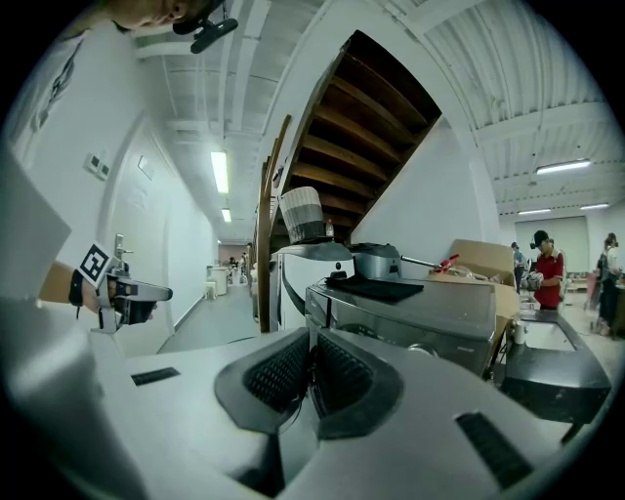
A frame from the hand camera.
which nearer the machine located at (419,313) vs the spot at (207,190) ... the machine located at (419,313)
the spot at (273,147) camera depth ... 148cm
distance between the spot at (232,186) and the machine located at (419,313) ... 335cm
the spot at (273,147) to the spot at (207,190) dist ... 207cm
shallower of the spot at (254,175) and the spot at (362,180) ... the spot at (362,180)
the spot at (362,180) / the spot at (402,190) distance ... 51cm
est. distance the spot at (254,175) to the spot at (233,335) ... 260cm
